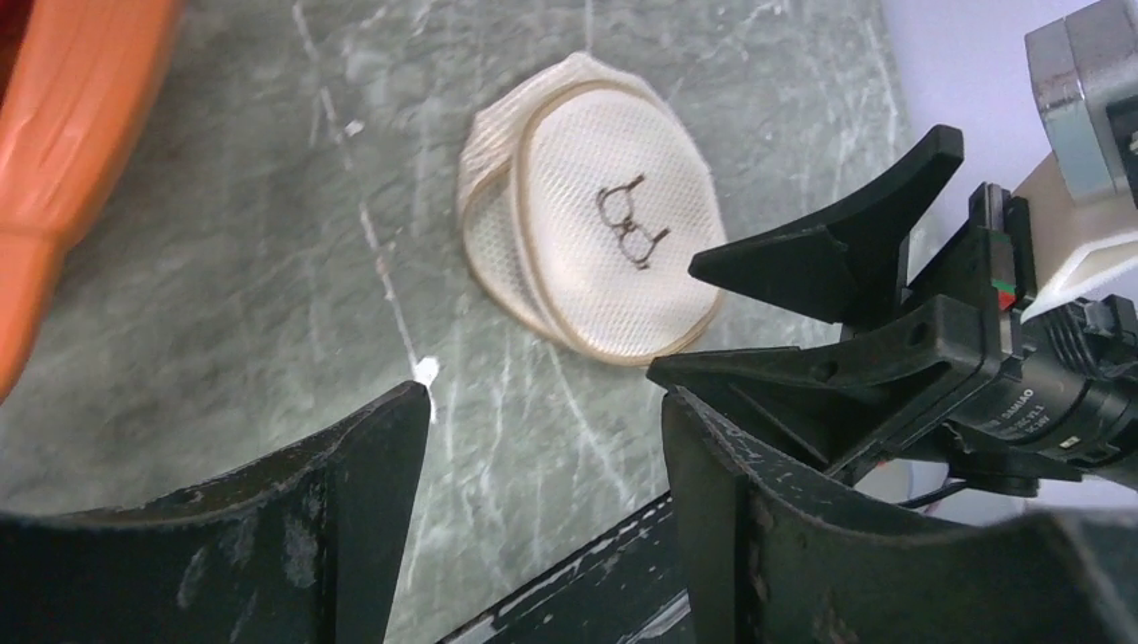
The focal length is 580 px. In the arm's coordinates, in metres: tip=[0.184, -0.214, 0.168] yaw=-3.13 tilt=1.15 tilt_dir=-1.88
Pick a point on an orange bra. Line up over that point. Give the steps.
Orange bra: pixel (85, 47)
Going straight down, the gripper lands at: (365, 403)
Gap right in the picture ≈ -0.105 m
Gap up in the picture ≈ 0.082 m
Picture right, in the arm's axes = (cos(yaw), sin(yaw)) = (cos(-3.13), sin(-3.13)) = (-1.000, -0.012)
Picture up, in the arm's axes = (-sin(yaw), cos(yaw)) = (0.012, -1.000)
Move = gap right * picture right + gap up * picture up = -0.105 * (-1.000, -0.012) + 0.082 * (0.012, -1.000) = (0.106, -0.081) m
Goal = tip + move = (0.184, -0.214) + (0.106, -0.081) = (0.290, -0.295) m
Length of the move = sqrt(0.106^2 + (-0.081)^2) = 0.133 m
Lined up to begin with (within 0.02 m)? 0.133 >= 0.02, so no
